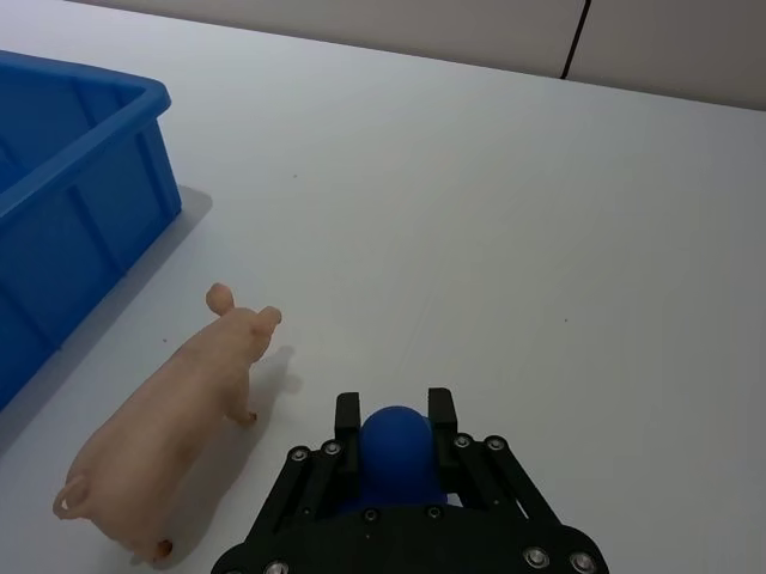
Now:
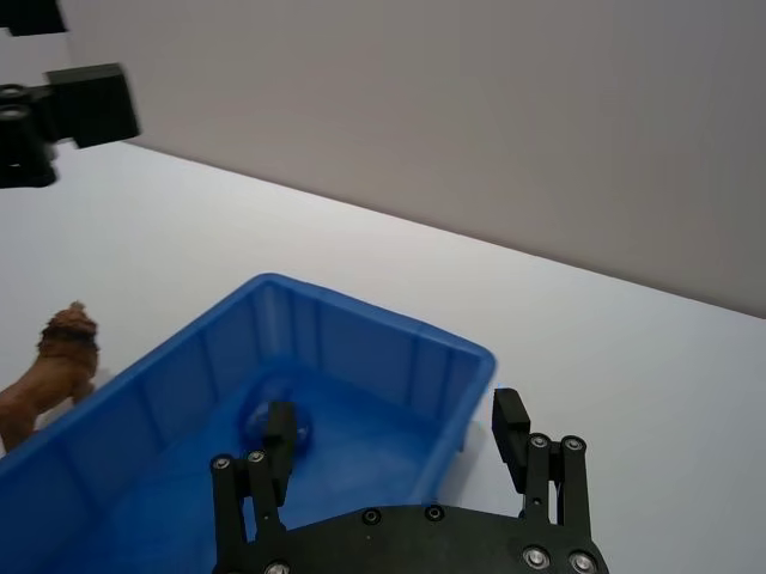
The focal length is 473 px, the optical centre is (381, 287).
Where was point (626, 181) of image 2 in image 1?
out of view
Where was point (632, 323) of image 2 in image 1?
[405, 89]
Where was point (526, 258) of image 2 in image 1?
[305, 43]
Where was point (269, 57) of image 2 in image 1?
out of view
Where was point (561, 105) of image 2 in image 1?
out of view
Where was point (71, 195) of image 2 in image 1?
out of view
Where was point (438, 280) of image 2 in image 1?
[196, 71]
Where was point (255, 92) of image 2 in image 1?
out of view
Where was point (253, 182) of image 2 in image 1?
out of view
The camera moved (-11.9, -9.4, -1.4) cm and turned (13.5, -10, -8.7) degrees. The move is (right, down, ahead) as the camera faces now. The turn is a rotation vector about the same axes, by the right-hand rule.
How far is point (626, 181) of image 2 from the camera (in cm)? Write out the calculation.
In image 1: out of view, so can't triangulate
Depth by eye ≈ 44.7 cm
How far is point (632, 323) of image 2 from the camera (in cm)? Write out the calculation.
In image 1: (405, 89)
Lens distortion: small
With the camera's turn undone = (405, 89) rotated by (-13.5, 10, 8.7) degrees = (506, 218)
Disparity in x = 506 - 632 = -126 px
Pixels from centre = 506 - 381 = 125 px
Depth = (focal length · move right - pixels from centre · move ahead) / disparity = (473 · (-11.9) - 125 · (-1.4)) / (-126) = (-5628.7 - (-175)) / (-126) = -5453.7 / (-126) = 43.3 cm
